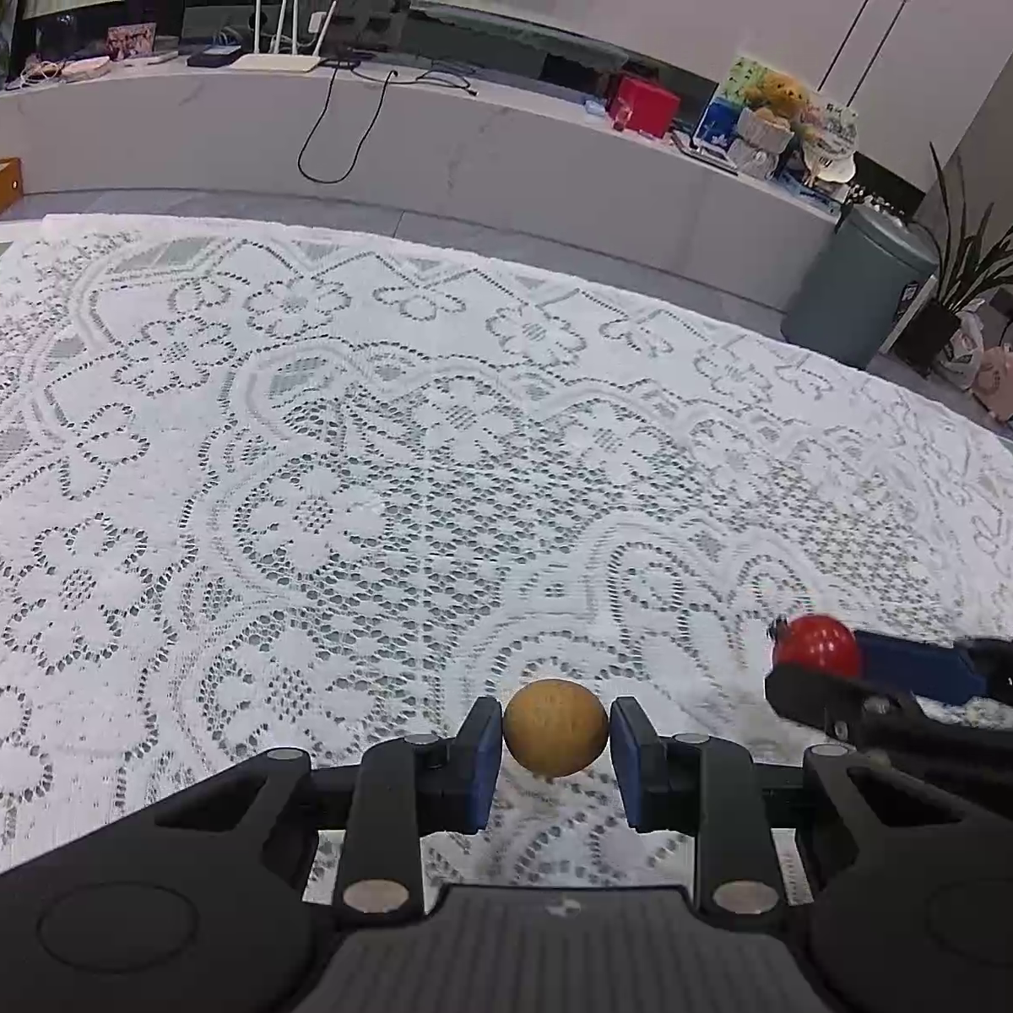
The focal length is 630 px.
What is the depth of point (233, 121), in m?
0.99
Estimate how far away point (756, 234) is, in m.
1.37
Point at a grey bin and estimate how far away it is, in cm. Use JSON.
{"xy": [843, 310], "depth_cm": 132.2}
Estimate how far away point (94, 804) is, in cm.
14.4
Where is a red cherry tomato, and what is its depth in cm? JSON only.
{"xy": [815, 641], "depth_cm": 19.0}
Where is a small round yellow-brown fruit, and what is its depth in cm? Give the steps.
Position in the image: (552, 717)
Edges: (555, 679), (555, 777)
Span in the image = 777 − 679 = 98 px
Physical span ≈ 2.4 cm
Distance = focal length × physical span ÷ span in the image = 630 × 2.4 ÷ 98 = 15.4 cm
